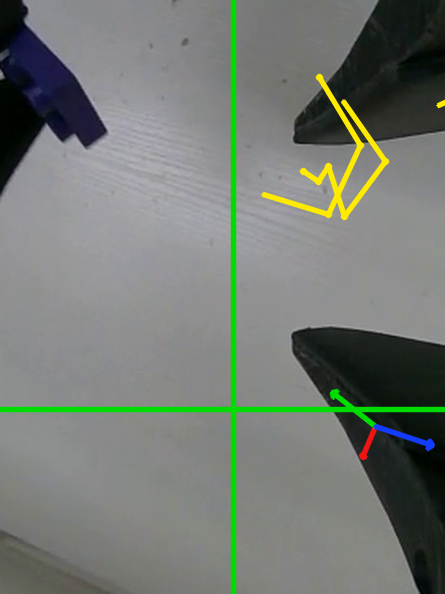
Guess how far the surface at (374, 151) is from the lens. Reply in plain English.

Approximately 14.7 inches.

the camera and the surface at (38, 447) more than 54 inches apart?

Nope.

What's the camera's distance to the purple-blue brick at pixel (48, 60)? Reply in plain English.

It's about 6.9 inches away.

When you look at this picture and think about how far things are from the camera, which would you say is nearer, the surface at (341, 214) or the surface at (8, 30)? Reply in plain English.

Should be the surface at (8, 30).

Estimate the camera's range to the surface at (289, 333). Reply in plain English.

17.4 inches.

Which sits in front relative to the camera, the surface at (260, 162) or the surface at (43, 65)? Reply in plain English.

The surface at (43, 65) is nearer the lens.

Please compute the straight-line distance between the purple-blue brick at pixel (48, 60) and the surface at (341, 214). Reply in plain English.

I get 10.1 inches.

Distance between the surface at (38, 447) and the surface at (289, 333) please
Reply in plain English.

My estimate is 10.5 inches.

